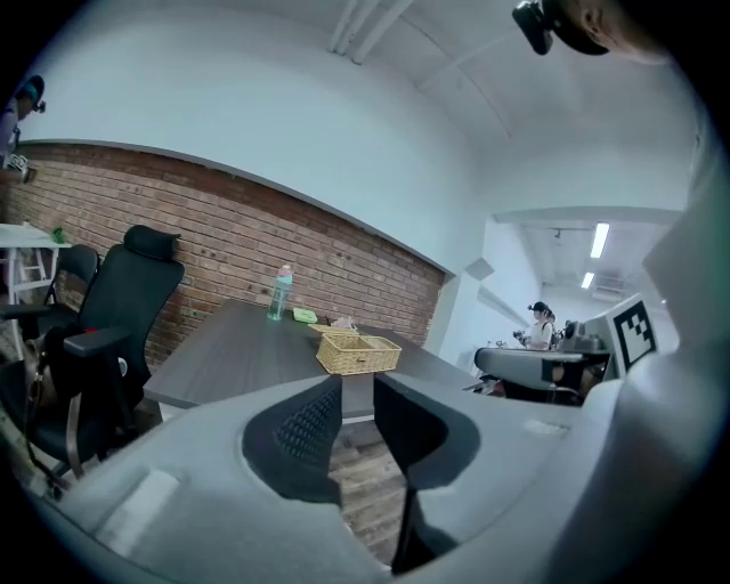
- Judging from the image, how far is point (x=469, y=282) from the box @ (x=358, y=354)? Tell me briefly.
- Looks like 155 cm.
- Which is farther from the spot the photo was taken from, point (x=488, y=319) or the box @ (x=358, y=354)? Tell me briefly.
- Looks like point (x=488, y=319).
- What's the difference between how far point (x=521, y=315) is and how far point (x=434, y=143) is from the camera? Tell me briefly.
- My estimate is 176 cm.
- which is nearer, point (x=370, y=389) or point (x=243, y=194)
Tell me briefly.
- I'd say point (x=370, y=389).
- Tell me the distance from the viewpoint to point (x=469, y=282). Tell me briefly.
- Its depth is about 158 cm.
